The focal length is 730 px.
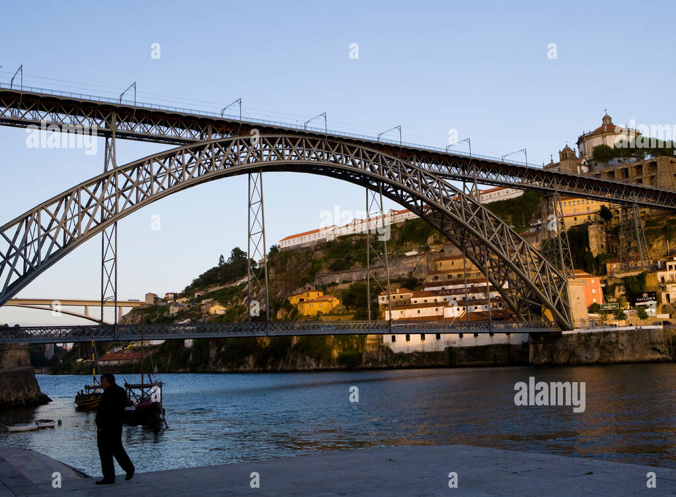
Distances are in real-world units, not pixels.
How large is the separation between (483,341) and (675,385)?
33.4 meters

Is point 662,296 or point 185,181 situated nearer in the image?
point 185,181

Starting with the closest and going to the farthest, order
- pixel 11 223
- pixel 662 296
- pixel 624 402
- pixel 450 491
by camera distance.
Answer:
pixel 450 491, pixel 624 402, pixel 11 223, pixel 662 296

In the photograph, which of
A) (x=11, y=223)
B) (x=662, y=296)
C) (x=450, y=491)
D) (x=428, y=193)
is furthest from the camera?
(x=662, y=296)

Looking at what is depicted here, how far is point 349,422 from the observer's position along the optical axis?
88.7 feet

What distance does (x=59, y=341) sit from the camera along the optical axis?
36.9 metres

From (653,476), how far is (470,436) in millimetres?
12654

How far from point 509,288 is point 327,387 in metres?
18.4

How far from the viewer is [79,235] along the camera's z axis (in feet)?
116

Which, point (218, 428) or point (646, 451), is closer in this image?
point (646, 451)

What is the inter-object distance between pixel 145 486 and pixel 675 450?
42.1 feet

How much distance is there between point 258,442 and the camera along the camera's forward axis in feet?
73.3

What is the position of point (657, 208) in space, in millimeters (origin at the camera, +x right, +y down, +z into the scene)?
(32347, -4087, 73681)

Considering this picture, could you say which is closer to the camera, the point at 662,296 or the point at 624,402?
the point at 624,402

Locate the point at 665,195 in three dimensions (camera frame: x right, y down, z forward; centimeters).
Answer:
(3304, -541, 7342)

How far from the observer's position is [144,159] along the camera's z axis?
37.2m

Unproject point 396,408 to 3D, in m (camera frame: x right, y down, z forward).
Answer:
(2.55, 7.00, 32.02)

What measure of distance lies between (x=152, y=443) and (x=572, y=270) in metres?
43.3

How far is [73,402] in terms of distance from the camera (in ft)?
153

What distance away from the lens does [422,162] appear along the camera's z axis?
51736mm

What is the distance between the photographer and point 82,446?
2365 cm

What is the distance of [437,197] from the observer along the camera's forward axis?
5060cm

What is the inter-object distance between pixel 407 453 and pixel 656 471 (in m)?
3.95
